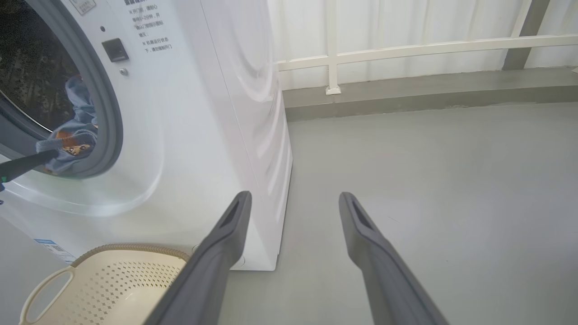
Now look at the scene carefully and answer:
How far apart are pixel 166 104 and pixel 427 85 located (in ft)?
3.922

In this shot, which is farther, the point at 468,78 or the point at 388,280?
the point at 468,78

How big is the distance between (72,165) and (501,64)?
1.719 meters

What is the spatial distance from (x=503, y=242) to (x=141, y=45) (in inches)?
29.29

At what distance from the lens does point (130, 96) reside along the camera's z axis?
0.272 metres

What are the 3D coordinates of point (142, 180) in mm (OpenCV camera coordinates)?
(-234, 1, 362)

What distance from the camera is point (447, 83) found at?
3.371ft

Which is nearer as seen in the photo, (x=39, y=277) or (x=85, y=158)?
(x=85, y=158)

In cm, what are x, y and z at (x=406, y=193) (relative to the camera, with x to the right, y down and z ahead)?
(35.2, 3.9, 63.7)

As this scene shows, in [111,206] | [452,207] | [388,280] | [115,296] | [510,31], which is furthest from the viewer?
[510,31]

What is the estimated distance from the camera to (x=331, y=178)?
2.425 feet

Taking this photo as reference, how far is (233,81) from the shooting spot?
305mm

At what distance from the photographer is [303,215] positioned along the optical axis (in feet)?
2.076

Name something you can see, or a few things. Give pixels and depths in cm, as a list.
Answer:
- small blue label sticker (44, 242): 52.2 cm
- washing machine (198, 112): 25.5 cm
- white railing (406, 48): 98.0 cm

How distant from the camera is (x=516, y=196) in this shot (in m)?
0.565

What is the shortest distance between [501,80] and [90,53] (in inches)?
57.93

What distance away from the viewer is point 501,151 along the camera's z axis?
710 mm

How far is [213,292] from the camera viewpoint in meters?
0.064
